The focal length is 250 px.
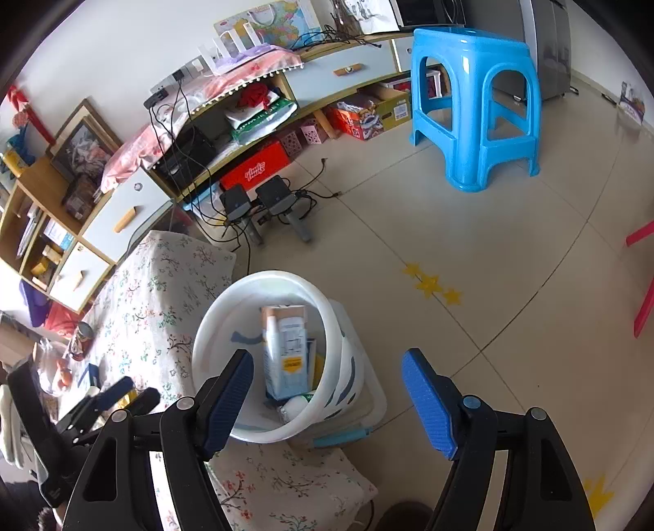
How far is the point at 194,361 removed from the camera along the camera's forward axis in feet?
0.873

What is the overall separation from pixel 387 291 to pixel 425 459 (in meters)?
0.378

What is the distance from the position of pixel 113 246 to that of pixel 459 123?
3.965 feet

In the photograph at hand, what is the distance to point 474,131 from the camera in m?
0.475

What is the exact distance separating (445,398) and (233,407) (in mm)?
79

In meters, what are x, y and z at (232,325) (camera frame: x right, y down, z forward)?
(-0.129, 0.052, 0.320)

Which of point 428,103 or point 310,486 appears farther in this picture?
point 428,103

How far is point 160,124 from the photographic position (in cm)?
55.6

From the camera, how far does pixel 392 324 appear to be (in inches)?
20.70

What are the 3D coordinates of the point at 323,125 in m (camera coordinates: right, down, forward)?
(-0.018, -0.654, 0.868)

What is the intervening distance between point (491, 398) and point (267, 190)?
0.762m

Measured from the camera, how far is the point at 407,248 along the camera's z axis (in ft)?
1.968

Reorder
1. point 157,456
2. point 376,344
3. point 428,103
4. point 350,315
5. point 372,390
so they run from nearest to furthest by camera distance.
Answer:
point 157,456
point 372,390
point 376,344
point 350,315
point 428,103

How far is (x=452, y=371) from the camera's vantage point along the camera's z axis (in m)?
0.440

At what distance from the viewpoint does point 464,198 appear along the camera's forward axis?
0.613 metres

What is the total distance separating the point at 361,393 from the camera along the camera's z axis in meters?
0.358

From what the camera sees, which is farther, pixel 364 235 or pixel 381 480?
pixel 364 235

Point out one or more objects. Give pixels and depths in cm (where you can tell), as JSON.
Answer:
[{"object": "white bottle", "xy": [296, 407]}, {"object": "white bin", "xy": [213, 327], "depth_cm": 29.4}, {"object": "blue stool", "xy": [470, 106], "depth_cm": 42.3}]
